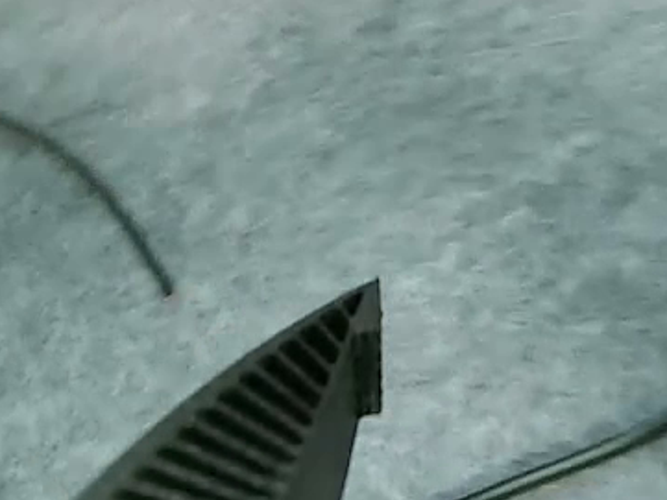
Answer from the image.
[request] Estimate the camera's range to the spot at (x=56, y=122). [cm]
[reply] 26.6 cm
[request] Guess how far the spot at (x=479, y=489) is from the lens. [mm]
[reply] 233 mm
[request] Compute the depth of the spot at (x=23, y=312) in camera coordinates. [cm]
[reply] 26.9 cm
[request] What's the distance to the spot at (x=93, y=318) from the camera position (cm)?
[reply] 26.3 cm
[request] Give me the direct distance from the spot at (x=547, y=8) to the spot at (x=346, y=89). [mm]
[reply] 62 mm
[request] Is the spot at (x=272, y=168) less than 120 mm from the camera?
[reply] No
